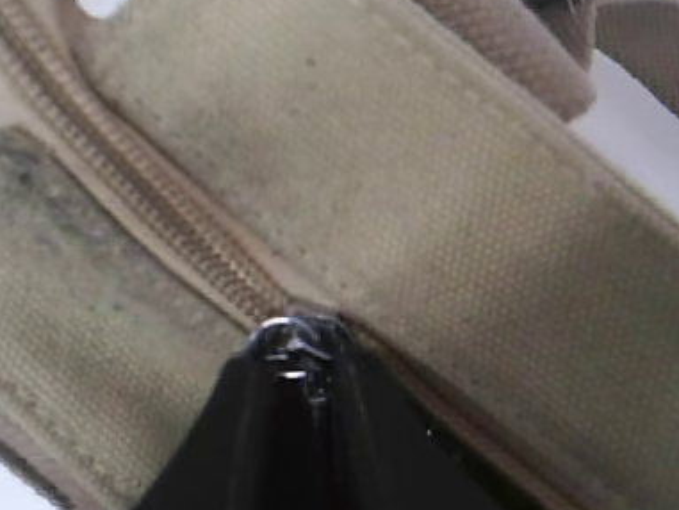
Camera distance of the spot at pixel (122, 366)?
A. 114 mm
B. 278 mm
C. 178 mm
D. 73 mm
A. 114 mm
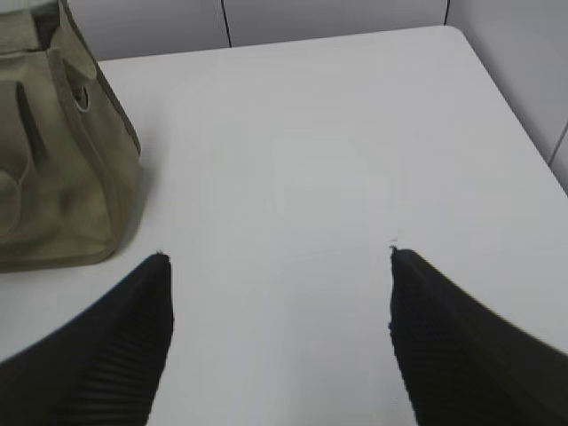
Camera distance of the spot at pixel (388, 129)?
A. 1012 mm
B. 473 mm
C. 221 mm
B. 473 mm
